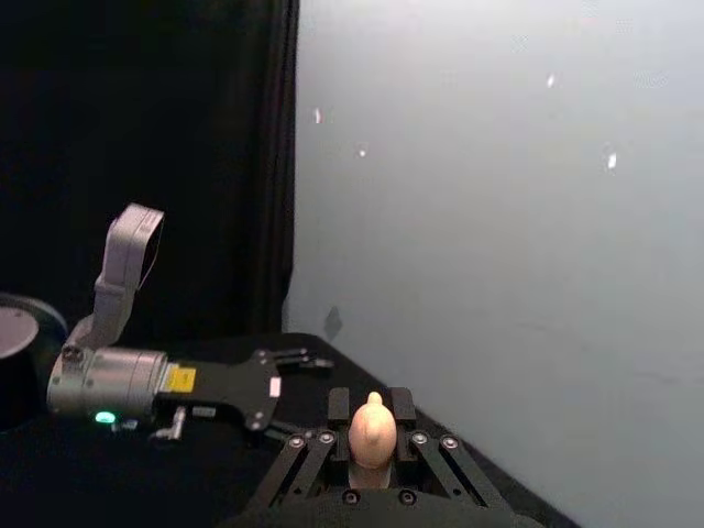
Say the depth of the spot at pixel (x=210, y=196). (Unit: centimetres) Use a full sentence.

Along the camera's viewing axis, the spot at pixel (x=210, y=196) is 93.7 cm out.

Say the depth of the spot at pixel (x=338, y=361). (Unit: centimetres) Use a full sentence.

Along the camera's viewing axis, the spot at pixel (x=338, y=361) is 77.1 cm out.

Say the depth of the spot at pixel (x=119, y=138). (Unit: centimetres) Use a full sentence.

Along the camera's viewing axis, the spot at pixel (x=119, y=138) is 84.3 cm out.

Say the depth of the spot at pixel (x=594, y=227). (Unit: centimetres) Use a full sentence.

Along the camera's viewing axis, the spot at pixel (x=594, y=227) is 41.6 cm out.

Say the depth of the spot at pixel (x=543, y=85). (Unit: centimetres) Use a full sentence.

Along the camera's viewing axis, the spot at pixel (x=543, y=85) is 45.9 cm out.

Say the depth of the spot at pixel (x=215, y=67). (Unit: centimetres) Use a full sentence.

Along the camera's viewing axis, the spot at pixel (x=215, y=67) is 90.1 cm out.

